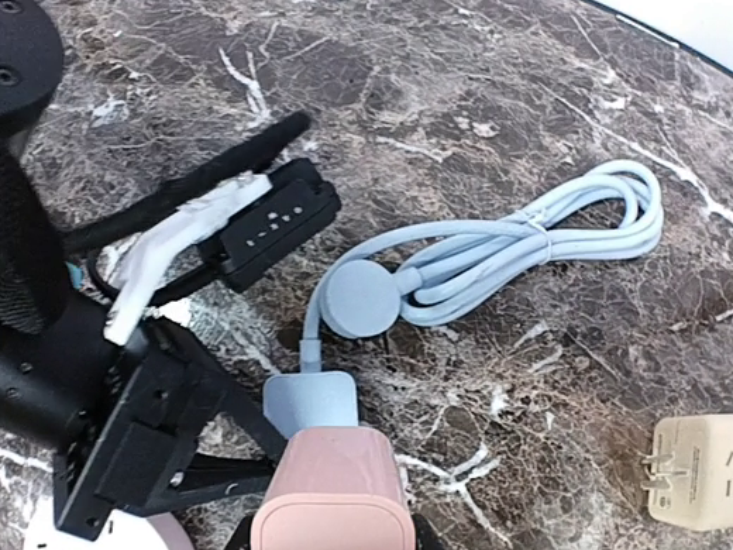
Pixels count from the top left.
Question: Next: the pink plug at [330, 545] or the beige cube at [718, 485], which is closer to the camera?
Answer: the pink plug

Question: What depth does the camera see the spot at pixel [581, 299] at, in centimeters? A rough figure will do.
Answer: approx. 26 cm

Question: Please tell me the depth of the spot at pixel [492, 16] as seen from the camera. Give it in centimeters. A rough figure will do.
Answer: approx. 32 cm

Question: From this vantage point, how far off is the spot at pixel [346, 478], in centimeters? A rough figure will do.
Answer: approx. 8 cm

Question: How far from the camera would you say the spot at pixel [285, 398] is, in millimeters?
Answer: approx. 216 mm

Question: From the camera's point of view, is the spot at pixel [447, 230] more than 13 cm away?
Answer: yes

